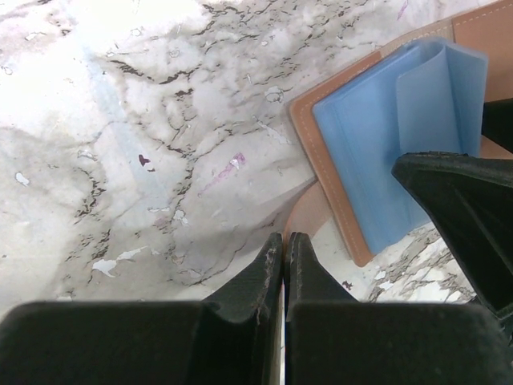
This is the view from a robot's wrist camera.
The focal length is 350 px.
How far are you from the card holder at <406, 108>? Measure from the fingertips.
90mm

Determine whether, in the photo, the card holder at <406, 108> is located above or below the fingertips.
above

